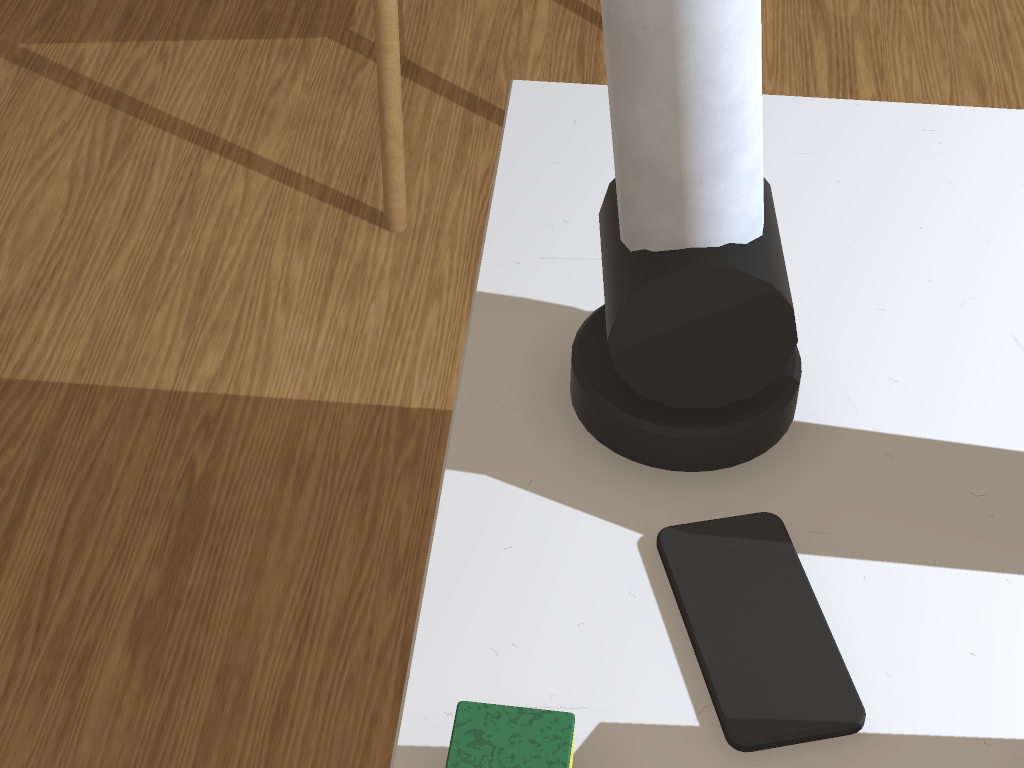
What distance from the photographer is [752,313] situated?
0.958 metres

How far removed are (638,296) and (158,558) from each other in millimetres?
995

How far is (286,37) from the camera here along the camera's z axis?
8.375 ft

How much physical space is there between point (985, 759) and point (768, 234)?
305 millimetres

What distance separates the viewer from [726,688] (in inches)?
35.60

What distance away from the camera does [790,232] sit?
1197 millimetres

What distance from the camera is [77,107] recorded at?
241.8 cm

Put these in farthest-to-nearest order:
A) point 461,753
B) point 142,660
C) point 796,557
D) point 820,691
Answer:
point 142,660
point 796,557
point 820,691
point 461,753

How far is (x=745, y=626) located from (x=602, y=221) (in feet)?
0.843

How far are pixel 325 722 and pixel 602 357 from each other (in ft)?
2.423

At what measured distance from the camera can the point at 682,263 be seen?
94.1cm

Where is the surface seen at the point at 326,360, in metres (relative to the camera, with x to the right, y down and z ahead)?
(-0.215, -0.027, 2.041)

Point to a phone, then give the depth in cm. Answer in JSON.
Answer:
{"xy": [759, 633], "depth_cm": 93.1}

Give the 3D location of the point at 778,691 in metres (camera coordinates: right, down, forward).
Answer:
(0.136, 0.157, 0.903)

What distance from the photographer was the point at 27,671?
1.708m

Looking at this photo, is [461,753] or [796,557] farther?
[796,557]

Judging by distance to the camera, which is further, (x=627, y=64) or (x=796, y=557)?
(x=796, y=557)

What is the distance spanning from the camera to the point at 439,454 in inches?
75.97
